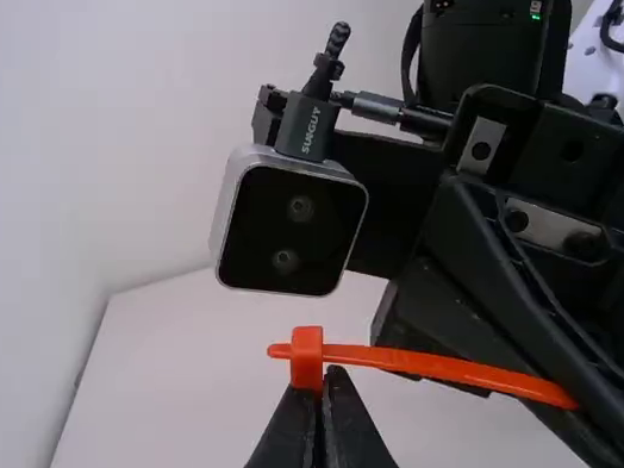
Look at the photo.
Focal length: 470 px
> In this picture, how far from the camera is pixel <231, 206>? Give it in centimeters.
13.3 cm
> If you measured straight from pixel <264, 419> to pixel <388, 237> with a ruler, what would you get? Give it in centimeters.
47.3 cm
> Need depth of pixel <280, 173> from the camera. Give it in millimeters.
132 mm
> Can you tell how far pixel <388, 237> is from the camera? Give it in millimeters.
161 mm
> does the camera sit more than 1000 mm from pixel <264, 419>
no
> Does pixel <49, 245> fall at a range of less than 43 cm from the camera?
no
